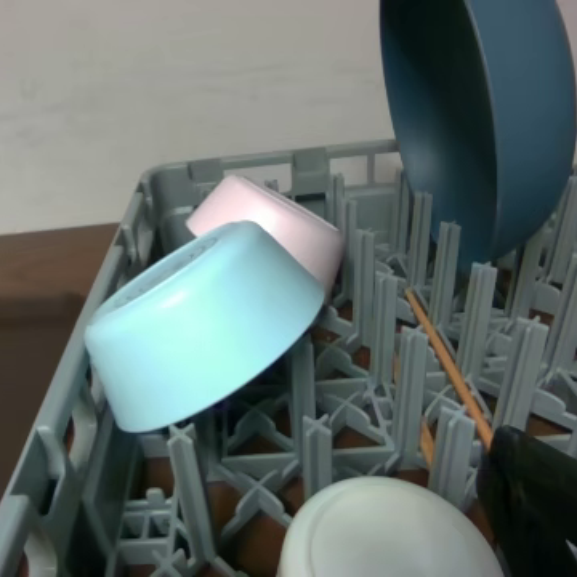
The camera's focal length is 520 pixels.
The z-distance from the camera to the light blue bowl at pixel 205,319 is 8.1 inches.
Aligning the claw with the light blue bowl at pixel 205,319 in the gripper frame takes 0.2 inches to the left and 1.0 inches down.
